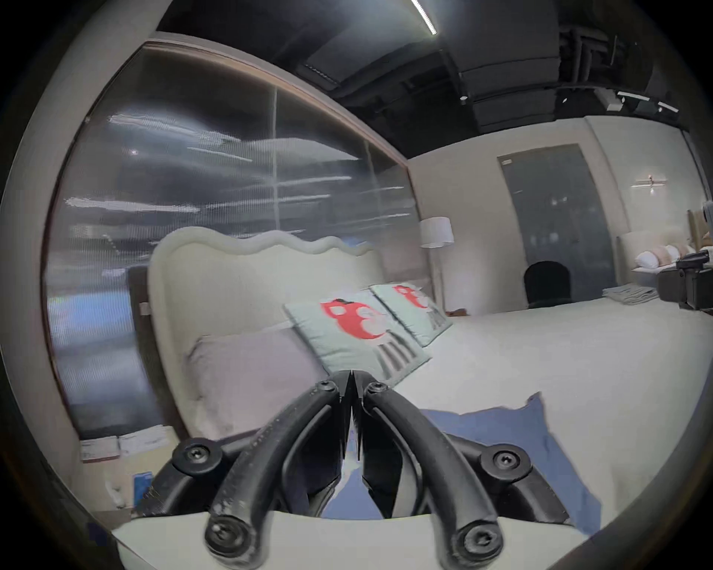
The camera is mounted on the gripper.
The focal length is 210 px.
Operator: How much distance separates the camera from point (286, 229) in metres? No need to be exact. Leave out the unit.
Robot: 1.1
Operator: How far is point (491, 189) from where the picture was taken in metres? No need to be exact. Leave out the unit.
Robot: 2.3
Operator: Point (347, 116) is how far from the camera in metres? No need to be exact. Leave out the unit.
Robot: 1.7
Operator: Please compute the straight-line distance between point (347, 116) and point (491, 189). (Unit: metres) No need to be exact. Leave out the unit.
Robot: 2.1
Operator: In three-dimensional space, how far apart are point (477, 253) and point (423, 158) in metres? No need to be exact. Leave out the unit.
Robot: 1.7
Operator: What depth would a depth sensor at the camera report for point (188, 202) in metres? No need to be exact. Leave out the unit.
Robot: 0.7
